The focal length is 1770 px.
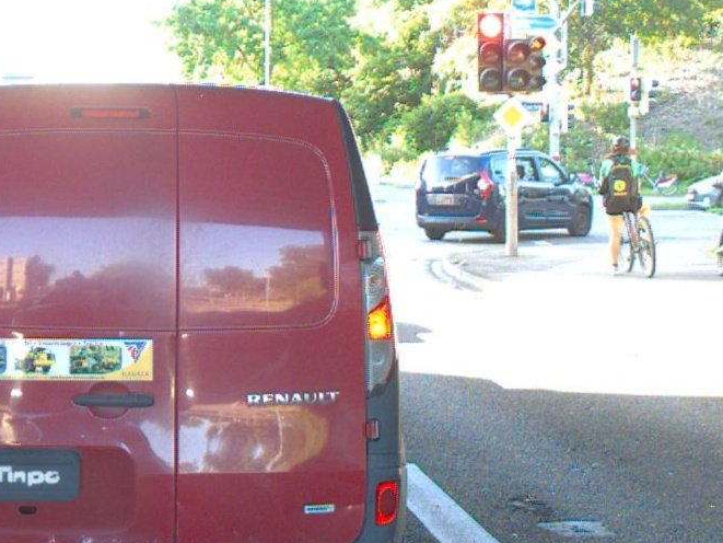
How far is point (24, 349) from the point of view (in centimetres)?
499

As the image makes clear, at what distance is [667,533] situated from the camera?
7.86 m

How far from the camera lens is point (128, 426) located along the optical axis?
198 inches

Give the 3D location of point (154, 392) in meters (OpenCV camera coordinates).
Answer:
(-0.59, 0.33, 5.06)

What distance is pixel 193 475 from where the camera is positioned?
506cm

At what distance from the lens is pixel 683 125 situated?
69.2 metres

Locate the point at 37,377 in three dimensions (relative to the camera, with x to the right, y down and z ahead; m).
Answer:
(-0.92, 0.29, 4.99)

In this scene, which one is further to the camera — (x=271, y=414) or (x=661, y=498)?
(x=661, y=498)

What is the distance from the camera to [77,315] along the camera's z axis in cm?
502

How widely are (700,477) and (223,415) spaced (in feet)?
16.0

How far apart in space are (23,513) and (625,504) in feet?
13.9

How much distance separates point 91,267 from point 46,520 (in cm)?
69

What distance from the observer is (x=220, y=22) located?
236ft

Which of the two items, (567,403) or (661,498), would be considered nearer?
(661,498)

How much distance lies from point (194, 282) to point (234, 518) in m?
0.66

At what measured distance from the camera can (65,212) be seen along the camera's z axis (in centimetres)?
497

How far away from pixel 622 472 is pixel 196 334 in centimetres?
473

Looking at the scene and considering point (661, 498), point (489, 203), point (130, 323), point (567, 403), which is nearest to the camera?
point (130, 323)

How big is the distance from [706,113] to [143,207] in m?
66.6

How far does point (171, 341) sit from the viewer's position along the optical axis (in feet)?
16.5

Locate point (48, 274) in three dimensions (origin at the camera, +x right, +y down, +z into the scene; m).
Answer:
(-0.89, 0.01, 4.97)

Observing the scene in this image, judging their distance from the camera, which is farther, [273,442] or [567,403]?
[567,403]

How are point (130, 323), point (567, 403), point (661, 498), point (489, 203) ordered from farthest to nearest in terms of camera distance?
1. point (489, 203)
2. point (567, 403)
3. point (661, 498)
4. point (130, 323)
